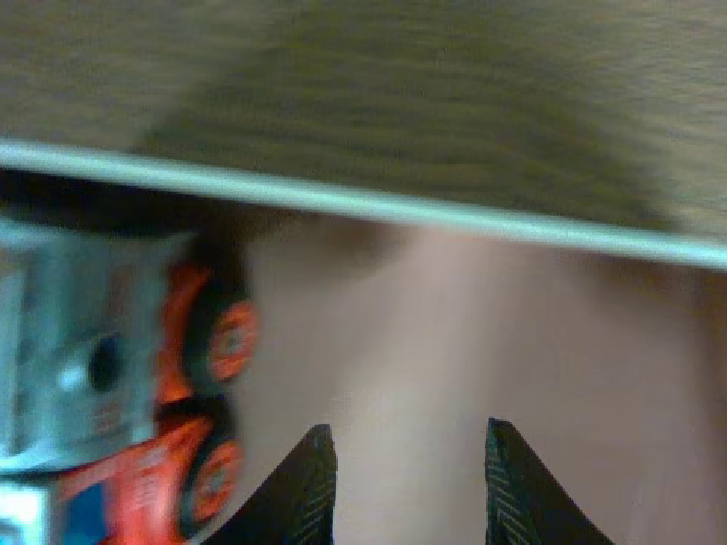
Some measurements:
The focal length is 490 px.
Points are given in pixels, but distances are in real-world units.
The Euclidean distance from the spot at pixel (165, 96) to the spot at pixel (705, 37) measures 16 centimeters.
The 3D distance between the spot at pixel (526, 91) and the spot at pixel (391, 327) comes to 8 centimeters.
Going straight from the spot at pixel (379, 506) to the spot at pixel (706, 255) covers 12 centimeters.
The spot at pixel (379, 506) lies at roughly 16 centimeters from the camera.
